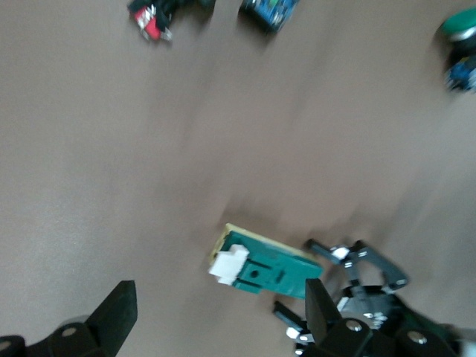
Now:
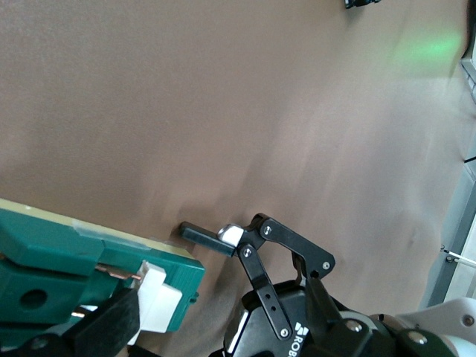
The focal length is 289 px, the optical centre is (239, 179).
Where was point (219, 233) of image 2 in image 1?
[331, 249]
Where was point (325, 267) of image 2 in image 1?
[399, 283]
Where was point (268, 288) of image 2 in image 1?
[360, 288]
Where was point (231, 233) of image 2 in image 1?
[339, 251]
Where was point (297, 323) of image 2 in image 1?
[380, 312]
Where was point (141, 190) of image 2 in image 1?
[291, 221]
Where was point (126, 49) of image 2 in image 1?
[292, 152]
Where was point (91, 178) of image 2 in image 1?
[268, 215]
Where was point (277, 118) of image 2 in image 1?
[378, 176]
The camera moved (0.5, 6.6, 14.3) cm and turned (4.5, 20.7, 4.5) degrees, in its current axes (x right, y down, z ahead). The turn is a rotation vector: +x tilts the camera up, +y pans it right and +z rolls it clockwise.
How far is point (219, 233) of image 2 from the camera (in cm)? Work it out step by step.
Same point in image 1: (331, 249)
Lens distortion: small
With the camera's turn undone = (331, 249) rotated by (-4.5, -20.7, -4.5) degrees = (230, 266)
Disparity in y = 266 − 233 = 33 px
Pixels from centre = 266 − 179 = 87 px
Depth = (focal length × move down − pixels from centre × move ahead) / disparity = (289 × 6.6 − 87 × 14.3) / 33 = (1907.4 − 1244.1) / 33 = 663.3 / 33 = 20.1 cm
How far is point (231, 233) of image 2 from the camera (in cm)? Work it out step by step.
Same point in image 1: (339, 251)
Lens distortion: small
With the camera's turn undone = (339, 251) rotated by (-4.5, -20.7, -4.5) degrees = (238, 267)
Disparity in y = 267 − 233 = 34 px
Pixels from centre = 267 − 179 = 88 px
Depth = (focal length × move down − pixels from centre × move ahead) / disparity = (289 × 6.6 − 88 × 14.3) / 34 = (1907.4 − 1258.4) / 34 = 649 / 34 = 19.1 cm
